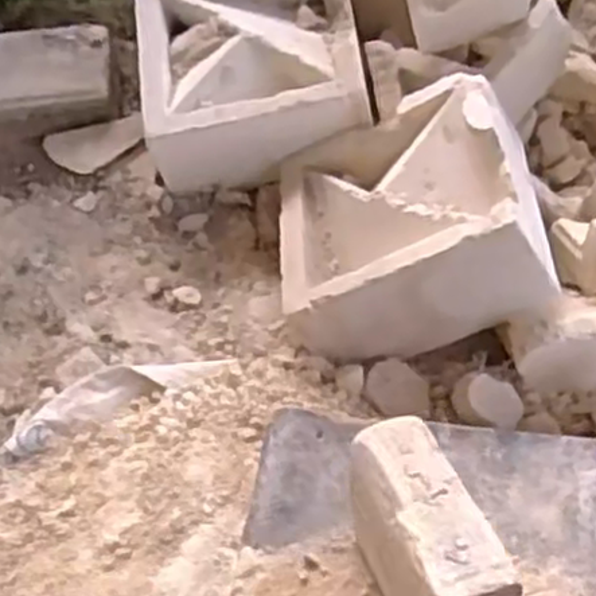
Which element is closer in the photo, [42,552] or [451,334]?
[42,552]

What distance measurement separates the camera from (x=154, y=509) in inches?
27.19

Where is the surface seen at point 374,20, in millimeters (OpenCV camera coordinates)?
(77, -275, 997)

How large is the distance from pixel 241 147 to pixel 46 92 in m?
0.21

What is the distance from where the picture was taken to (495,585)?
505mm

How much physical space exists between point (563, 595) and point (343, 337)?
262 millimetres

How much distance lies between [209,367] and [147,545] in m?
0.18

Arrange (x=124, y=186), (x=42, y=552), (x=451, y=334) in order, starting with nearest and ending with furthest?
(x=42, y=552)
(x=451, y=334)
(x=124, y=186)

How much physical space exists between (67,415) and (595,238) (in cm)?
45.1

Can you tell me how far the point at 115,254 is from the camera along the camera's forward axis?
914mm

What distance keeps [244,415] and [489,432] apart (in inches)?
7.49

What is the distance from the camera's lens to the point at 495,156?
2.574 ft

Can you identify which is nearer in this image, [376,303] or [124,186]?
[376,303]

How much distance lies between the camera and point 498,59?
35.57 inches

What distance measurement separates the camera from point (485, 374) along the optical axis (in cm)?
76.1

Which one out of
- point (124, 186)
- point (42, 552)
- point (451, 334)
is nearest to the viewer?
point (42, 552)

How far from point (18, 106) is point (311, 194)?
0.31 m

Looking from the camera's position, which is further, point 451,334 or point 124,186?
point 124,186

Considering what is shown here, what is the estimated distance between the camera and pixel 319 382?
2.577 feet

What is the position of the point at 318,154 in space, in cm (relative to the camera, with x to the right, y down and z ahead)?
(1.8, -12.6, 87.4)

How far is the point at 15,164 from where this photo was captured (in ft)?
3.24

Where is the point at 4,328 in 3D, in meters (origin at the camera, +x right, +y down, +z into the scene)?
(-0.259, 0.028, 0.871)

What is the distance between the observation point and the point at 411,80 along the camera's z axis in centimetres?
93.5
